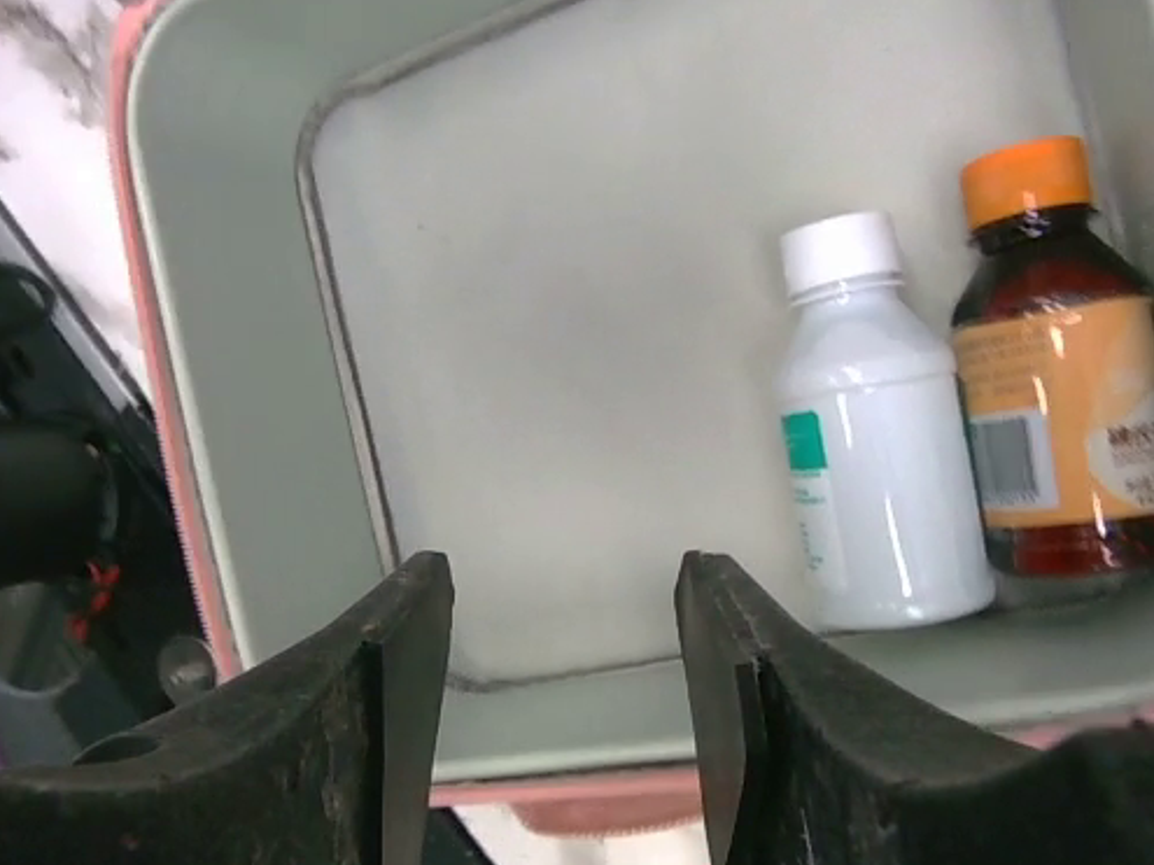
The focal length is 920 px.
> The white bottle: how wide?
42 mm
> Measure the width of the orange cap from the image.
15 mm
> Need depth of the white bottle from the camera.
216 mm
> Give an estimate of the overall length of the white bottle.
99 mm
